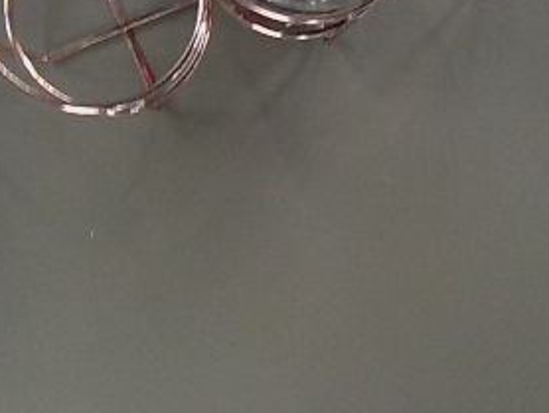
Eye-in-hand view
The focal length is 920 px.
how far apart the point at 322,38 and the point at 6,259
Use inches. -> 7.7
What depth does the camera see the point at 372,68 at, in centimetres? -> 47.0
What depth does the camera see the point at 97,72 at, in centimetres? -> 46.6
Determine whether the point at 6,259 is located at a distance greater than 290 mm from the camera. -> yes
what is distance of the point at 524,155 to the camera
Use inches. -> 18.7
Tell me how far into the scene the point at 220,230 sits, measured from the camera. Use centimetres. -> 47.4
